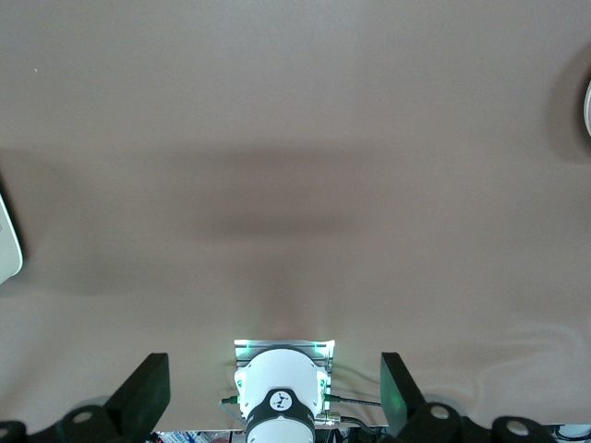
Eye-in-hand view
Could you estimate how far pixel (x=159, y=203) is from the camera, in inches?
Around 22.2 in.
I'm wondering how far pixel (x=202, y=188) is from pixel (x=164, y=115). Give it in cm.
Looks like 11.8 cm.
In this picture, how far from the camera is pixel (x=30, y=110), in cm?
Approximately 49.8 cm.
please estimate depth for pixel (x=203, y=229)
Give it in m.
The depth is 0.585 m.
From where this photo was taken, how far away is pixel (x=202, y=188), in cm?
About 55.6 cm from the camera.
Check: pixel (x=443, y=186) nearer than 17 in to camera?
nope
